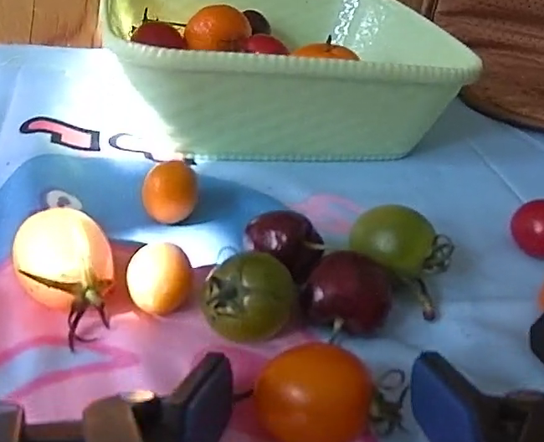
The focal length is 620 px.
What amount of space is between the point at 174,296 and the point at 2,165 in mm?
110

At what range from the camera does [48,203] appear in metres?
0.22

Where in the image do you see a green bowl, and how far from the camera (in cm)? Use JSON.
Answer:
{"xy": [316, 117], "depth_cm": 26.3}

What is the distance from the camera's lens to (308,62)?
236 mm

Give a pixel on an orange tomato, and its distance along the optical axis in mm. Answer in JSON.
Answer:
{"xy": [312, 395], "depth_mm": 148}

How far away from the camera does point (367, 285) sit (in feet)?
0.61

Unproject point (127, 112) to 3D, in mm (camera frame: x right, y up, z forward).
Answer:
(-68, 51, 286)

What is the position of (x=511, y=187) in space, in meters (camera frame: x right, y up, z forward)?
(0.117, 0.017, 0.290)

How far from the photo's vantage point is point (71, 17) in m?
0.39

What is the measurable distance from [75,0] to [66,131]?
6.58 inches

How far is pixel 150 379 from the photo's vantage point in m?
0.17

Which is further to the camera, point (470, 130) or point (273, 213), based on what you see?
point (470, 130)

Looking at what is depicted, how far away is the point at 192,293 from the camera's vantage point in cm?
20.0

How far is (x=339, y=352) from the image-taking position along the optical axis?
15.5 centimetres

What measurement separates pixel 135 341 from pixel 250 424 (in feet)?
0.14

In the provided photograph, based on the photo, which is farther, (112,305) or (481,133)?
(481,133)

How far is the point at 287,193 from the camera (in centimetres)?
25.7

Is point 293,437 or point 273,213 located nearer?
point 293,437

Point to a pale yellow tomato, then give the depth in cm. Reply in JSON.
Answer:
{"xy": [64, 257], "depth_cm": 17.5}

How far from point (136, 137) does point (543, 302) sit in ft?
0.59
